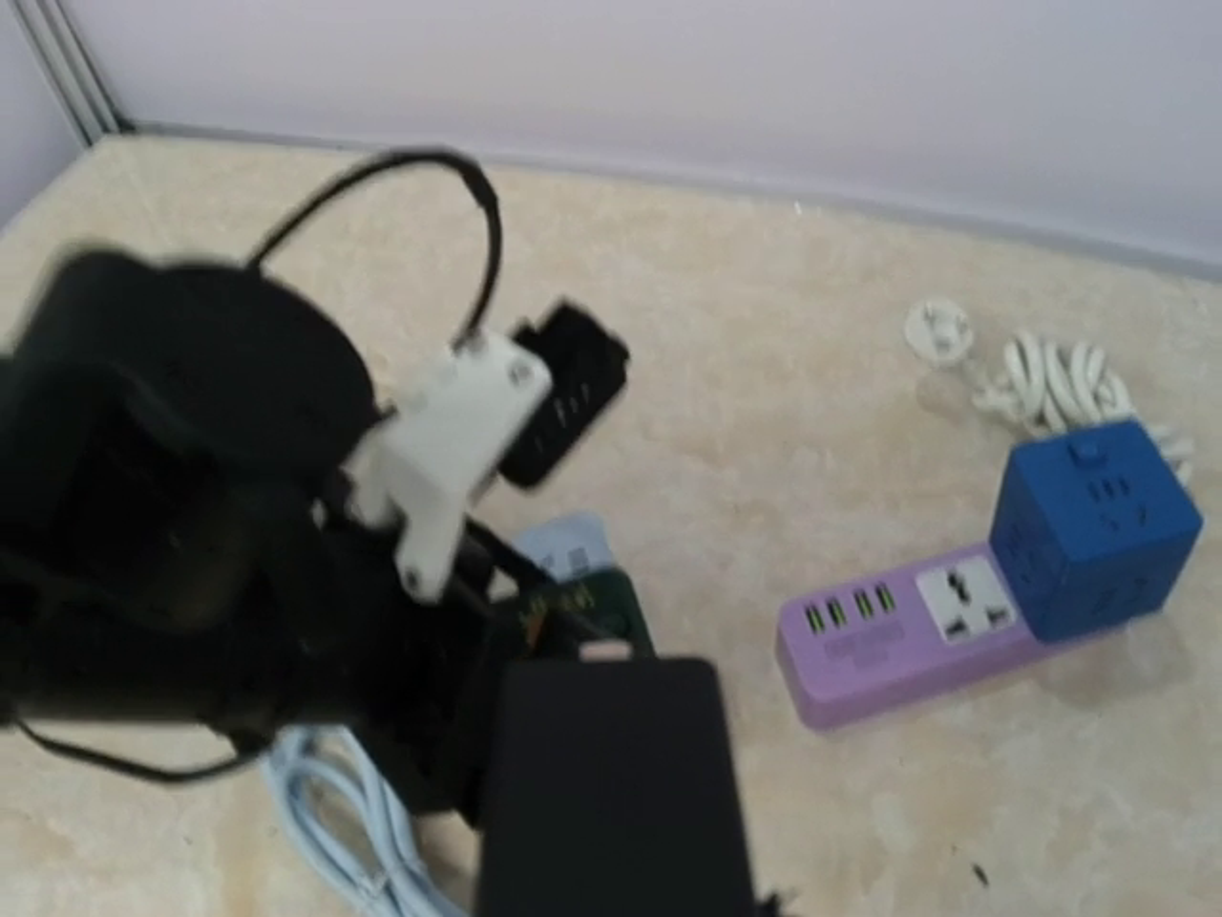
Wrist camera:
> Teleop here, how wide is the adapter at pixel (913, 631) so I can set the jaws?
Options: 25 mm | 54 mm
54 mm
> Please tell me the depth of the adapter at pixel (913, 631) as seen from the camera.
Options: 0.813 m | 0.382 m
0.382 m
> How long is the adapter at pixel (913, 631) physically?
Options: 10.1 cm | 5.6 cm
10.1 cm
